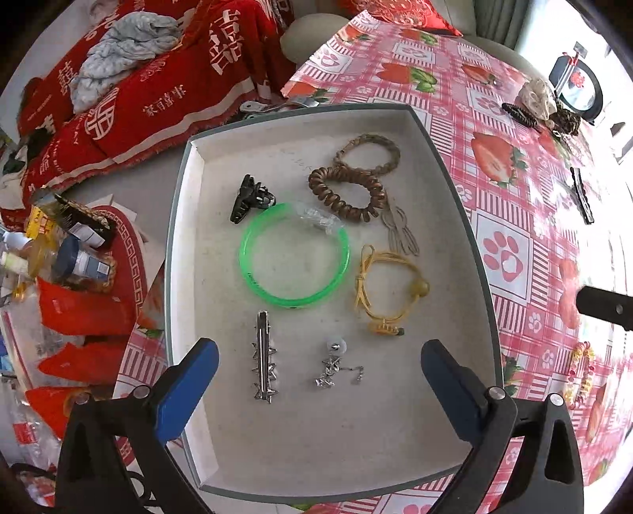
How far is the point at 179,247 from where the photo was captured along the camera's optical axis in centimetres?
16.2

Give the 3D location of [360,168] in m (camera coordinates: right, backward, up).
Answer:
(0.033, -0.184, 0.083)

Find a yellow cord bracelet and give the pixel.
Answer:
(387, 293)

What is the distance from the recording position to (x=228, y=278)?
0.174 metres

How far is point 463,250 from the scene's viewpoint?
15.0cm

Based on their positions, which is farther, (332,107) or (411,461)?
(332,107)

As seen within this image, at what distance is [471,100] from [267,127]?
284 millimetres

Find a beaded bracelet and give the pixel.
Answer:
(579, 372)

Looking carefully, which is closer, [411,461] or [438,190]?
[411,461]

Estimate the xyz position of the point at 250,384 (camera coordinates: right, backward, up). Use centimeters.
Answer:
(-4.8, -15.2, -8.0)

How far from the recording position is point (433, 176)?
170 millimetres

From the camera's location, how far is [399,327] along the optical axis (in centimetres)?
15.4

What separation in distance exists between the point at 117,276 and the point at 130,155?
2.850 ft

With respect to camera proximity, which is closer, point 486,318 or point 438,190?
point 486,318

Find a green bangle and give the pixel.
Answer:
(294, 257)

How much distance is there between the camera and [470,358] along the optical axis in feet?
0.466

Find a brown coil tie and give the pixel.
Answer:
(348, 190)

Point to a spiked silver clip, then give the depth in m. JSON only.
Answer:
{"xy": [260, 356], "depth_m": 0.151}

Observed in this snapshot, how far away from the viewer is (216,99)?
711 millimetres

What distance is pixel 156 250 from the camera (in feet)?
1.662

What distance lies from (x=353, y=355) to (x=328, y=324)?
27 millimetres

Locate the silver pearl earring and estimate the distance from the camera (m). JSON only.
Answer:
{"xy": [336, 366], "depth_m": 0.151}

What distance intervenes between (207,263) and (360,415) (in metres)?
0.160
